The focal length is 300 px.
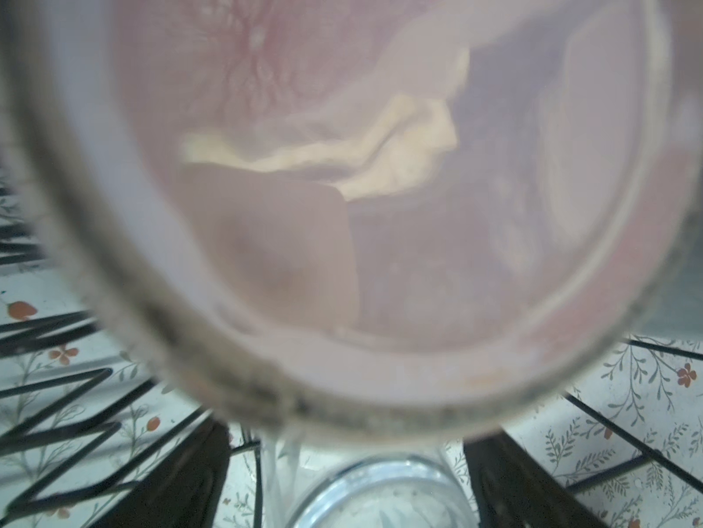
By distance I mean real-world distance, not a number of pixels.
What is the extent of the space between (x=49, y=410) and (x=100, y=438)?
0.028 meters

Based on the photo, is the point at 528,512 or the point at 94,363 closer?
the point at 528,512

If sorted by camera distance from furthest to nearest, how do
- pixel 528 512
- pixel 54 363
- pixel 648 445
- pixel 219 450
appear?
pixel 648 445 → pixel 54 363 → pixel 219 450 → pixel 528 512

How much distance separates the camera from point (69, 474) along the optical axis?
155 millimetres

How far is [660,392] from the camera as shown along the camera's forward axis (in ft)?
0.744

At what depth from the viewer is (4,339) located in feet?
0.476

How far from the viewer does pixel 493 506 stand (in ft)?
0.240

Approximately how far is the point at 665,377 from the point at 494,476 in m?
0.263

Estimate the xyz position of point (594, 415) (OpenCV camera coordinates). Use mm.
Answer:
(178, 103, 217)

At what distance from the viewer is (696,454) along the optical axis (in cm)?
23.8

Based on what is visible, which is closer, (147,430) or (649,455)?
(147,430)

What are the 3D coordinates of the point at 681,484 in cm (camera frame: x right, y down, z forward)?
(26.3, 16.3, 23.7)

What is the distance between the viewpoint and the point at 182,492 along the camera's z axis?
7.7 cm

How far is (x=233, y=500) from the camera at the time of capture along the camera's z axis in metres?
0.172

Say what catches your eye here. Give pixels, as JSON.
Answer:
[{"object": "pearly pink mug", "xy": [365, 206]}, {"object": "clear glass", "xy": [378, 496]}]

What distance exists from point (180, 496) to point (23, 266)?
14.7cm

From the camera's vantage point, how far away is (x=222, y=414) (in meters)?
0.156
